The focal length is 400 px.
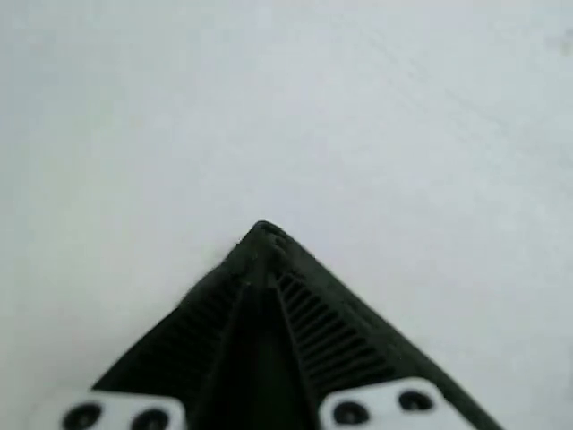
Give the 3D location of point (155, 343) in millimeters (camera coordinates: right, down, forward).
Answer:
(-30, 30, 93)

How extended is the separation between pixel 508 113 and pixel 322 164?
0.082 m

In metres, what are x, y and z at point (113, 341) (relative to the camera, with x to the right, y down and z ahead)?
(-0.074, 0.054, 0.173)

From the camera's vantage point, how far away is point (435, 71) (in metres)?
0.187

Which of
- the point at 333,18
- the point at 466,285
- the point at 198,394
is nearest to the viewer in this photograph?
the point at 198,394

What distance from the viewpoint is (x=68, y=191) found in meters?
0.203

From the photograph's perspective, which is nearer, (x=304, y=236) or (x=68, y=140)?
(x=304, y=236)

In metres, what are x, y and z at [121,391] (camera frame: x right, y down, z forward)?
(-0.032, 0.035, 0.080)

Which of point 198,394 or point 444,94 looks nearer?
point 198,394

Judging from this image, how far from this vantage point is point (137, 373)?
0.278 feet

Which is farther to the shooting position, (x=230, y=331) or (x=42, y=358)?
(x=42, y=358)

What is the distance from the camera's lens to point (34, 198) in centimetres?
20.6

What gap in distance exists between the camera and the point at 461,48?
7.42 inches

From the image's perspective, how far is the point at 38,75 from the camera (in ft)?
0.770

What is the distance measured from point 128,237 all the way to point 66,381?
6.5cm

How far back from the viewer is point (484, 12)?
0.192 meters

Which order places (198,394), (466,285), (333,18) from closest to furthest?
(198,394), (466,285), (333,18)

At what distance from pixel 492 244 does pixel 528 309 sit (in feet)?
0.086

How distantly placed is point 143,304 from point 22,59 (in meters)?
0.174

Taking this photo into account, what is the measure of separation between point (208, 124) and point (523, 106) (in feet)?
0.469

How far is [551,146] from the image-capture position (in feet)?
0.544

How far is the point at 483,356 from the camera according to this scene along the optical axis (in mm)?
145
